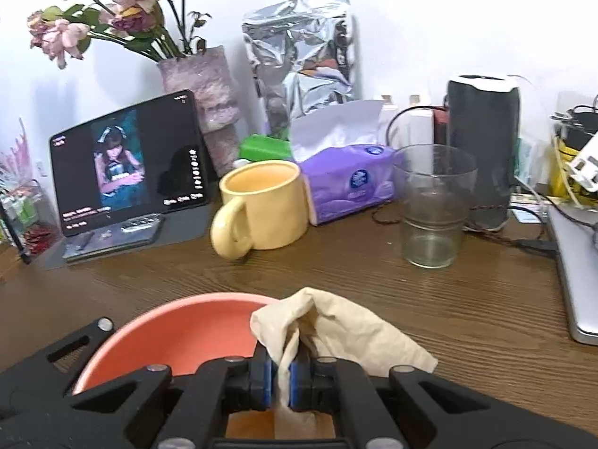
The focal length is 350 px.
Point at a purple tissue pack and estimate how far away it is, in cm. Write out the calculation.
Pixel: (349, 179)
Edge pixels: (345, 146), (357, 211)
Apparent size = sqrt((357 - 345)**2 + (211 - 146)**2) = 66 px
True size ~ 8.3 cm
Distance = focal length * true size / apparent size = 350 * 8.3 / 66 = 44.0 cm
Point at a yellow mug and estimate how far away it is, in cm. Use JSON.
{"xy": [265, 211], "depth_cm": 38.4}
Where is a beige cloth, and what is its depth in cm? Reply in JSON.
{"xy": [332, 326], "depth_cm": 11.8}
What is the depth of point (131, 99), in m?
0.840
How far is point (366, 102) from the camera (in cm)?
40.0
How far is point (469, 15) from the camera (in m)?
0.369
